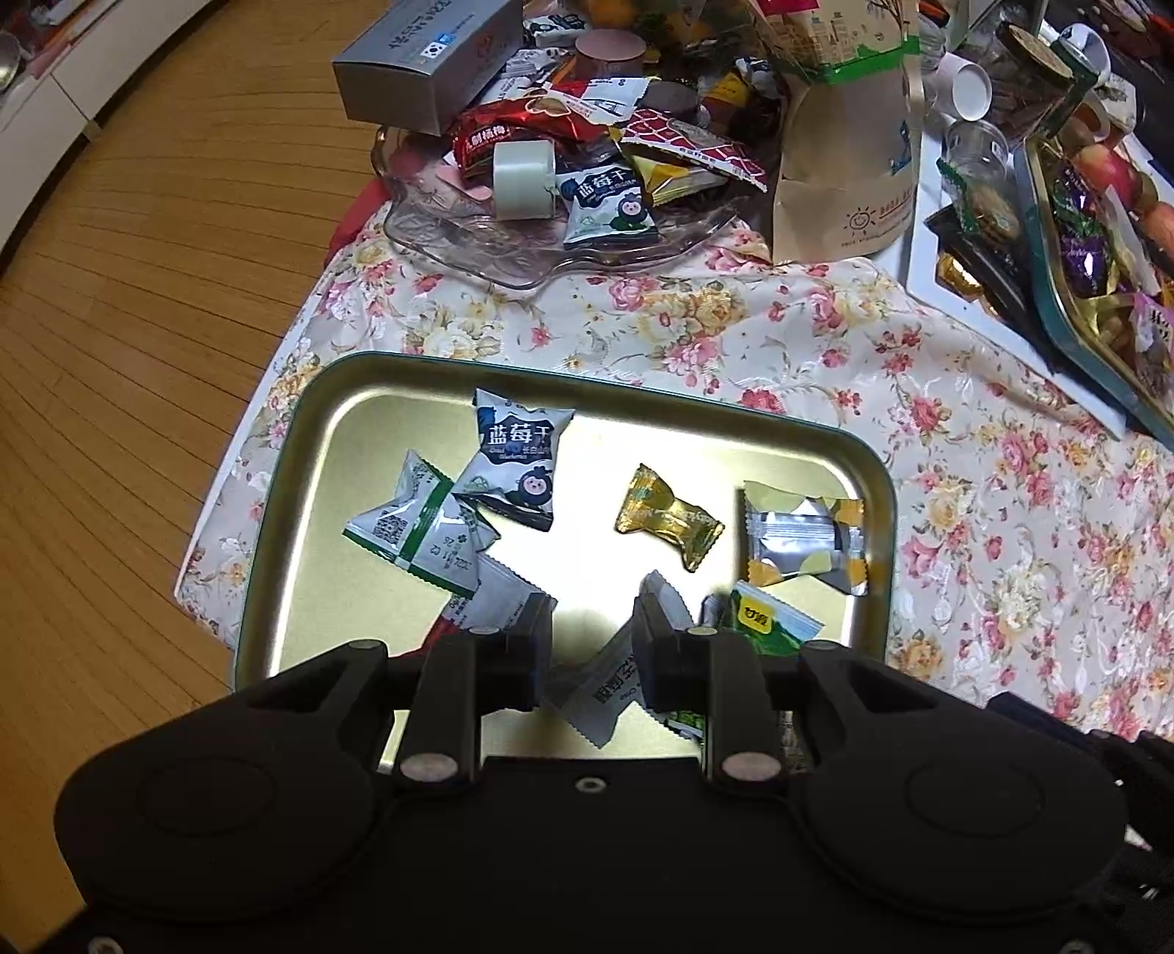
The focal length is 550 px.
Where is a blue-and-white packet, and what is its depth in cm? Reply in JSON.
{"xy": [513, 458], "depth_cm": 24.6}
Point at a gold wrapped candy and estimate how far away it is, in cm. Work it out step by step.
Pixel: (668, 525)
Edge pixels: (625, 495), (713, 544)
Size in the image = √((713 − 625)² + (544 − 495)²) = 101 px
Real size ≈ 4.8 cm
Depth = focal length × real size ÷ size in the image = 550 × 4.8 ÷ 101 = 26.1 cm
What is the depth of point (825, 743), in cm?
7.1
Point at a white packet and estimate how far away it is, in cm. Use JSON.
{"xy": [599, 694], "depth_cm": 22.4}
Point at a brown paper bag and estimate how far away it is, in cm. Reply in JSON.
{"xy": [843, 169], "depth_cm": 23.9}
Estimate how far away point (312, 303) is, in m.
0.29
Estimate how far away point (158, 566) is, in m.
0.56
